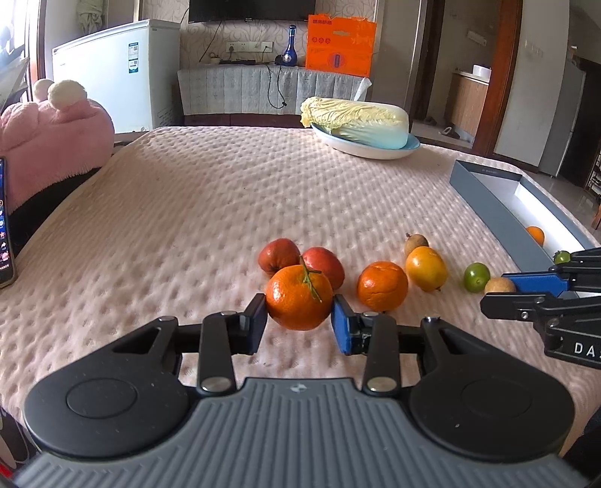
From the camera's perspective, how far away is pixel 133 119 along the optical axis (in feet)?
4.696

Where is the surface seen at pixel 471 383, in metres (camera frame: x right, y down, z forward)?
(0.042, 0.036, 0.052)

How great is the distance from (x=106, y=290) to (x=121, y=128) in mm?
1781

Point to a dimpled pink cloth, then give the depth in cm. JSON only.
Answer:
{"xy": [188, 210], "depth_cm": 28.3}

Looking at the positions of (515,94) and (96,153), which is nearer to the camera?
(96,153)

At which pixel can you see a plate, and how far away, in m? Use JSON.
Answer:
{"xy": [376, 152], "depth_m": 0.423}

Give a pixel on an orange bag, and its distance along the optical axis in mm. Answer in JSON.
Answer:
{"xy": [340, 45], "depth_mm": 1409}

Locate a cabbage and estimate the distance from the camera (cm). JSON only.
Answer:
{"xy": [357, 120], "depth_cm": 44.6}

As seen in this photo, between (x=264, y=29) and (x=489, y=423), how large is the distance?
2.278 metres

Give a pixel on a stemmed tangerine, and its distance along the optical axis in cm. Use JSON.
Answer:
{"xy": [299, 300], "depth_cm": 13.8}

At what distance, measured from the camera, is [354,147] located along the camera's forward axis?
0.420 meters

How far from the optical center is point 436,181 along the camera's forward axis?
408mm

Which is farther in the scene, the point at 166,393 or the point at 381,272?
the point at 381,272

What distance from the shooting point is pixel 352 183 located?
0.368 m

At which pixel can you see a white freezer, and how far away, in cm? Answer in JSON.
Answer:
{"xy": [120, 71], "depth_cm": 122.0}

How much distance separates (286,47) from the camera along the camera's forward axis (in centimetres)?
174.5

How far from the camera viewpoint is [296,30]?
1.624 m

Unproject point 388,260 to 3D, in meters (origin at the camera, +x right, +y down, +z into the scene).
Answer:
(0.082, 0.023, 0.249)

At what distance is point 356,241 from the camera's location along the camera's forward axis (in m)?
0.267

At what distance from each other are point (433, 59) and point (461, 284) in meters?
3.692

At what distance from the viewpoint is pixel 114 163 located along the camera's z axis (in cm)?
36.1

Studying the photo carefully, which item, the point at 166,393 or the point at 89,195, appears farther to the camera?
the point at 89,195

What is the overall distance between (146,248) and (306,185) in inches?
8.04
